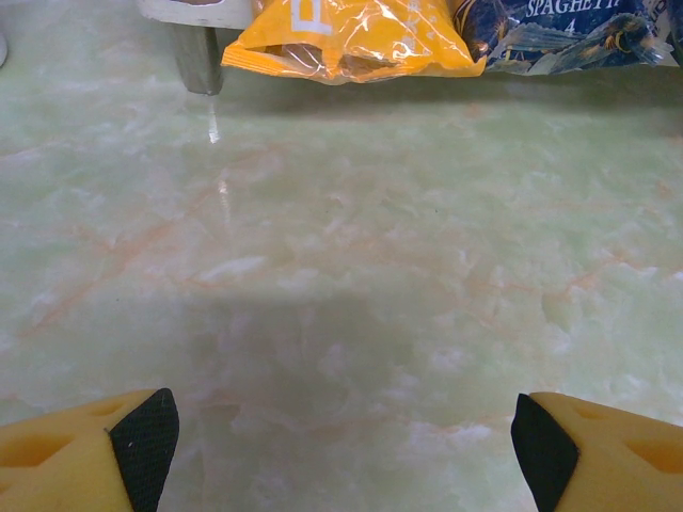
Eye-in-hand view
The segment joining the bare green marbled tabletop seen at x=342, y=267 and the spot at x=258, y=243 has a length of 4.1 cm.
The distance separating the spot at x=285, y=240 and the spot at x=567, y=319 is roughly 14.0 cm.
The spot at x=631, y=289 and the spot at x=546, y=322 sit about 5.5 cm from each other.
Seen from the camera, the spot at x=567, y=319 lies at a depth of 20.0 cm.
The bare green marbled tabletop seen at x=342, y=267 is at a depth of 19.8 cm.
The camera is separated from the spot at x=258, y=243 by 19.9 cm.
